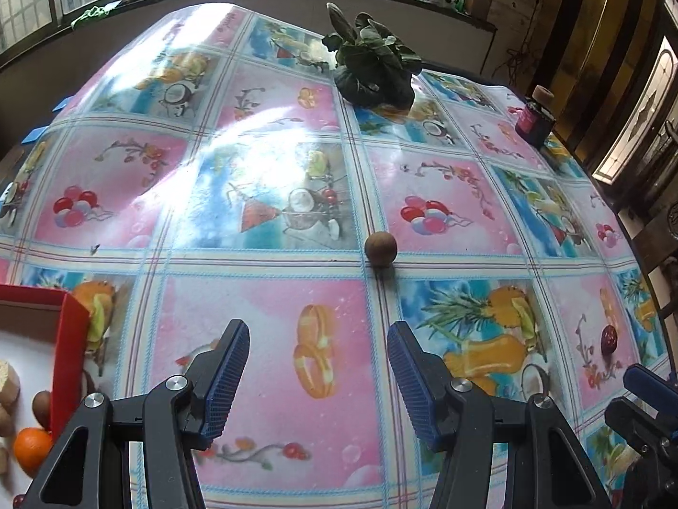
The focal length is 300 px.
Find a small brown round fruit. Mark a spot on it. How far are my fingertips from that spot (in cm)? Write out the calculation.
Where the fingertips would meet: at (316, 334), depth ≈ 13.1 cm
Small brown round fruit: at (381, 247), depth ≈ 18.0 cm
Forward = object depth − fingertip depth = 18.0 − 13.1 = 4.9 cm
Right of the fingertips ≈ 4.0 cm
Down from the fingertips ≈ -4.1 cm
Total distance = √(forward² + right² + down²) = √(4.9² + 4.0² + (-4.1)²) = 7.5 cm
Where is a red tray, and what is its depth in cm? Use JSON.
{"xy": [70, 328], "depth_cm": 12.3}
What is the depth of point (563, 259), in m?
0.217
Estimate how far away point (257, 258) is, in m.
0.188
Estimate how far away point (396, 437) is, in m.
0.133
